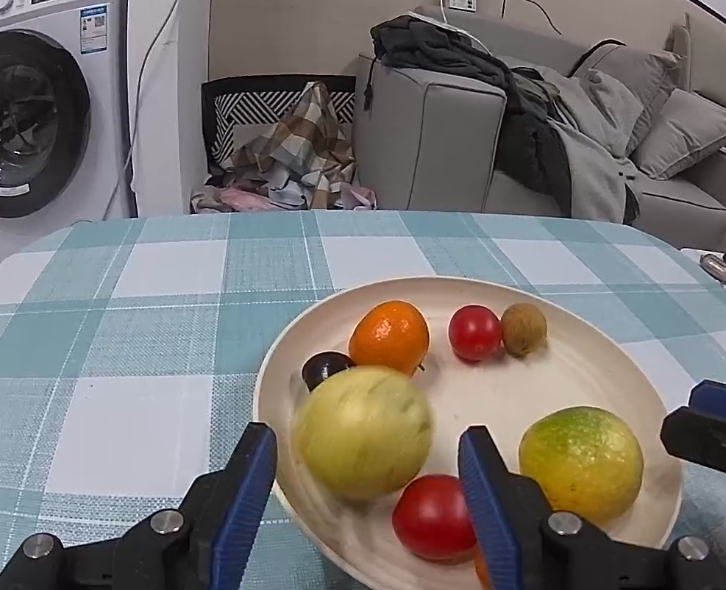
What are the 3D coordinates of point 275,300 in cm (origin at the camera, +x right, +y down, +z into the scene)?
(-5.5, 0.3, 28.1)

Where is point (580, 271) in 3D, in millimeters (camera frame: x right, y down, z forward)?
(188, -22, 360)

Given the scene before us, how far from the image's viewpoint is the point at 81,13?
0.717 meters

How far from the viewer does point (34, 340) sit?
222mm

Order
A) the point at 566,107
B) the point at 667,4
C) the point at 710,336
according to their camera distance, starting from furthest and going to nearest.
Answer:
the point at 667,4 > the point at 566,107 > the point at 710,336

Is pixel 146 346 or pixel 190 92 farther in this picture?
pixel 190 92

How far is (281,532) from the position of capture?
0.153 m

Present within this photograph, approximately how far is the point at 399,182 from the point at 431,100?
0.239 metres

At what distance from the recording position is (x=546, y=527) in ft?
0.243

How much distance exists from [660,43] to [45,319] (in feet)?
7.502

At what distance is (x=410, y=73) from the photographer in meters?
0.896

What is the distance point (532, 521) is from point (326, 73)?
5.257ft

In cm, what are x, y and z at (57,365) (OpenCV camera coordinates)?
(-17.0, 3.7, 20.8)

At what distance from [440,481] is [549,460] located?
0.040 metres

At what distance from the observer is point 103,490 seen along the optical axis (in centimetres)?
15.4

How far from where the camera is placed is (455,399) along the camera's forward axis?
8.51 inches

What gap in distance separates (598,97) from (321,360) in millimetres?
1304

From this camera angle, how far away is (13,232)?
934 mm

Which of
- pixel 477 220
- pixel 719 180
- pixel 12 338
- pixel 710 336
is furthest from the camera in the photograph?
pixel 719 180

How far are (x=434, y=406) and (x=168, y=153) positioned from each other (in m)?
1.033

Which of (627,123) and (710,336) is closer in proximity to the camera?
(710,336)

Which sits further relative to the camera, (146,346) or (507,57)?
(507,57)

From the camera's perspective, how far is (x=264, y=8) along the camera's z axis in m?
1.275
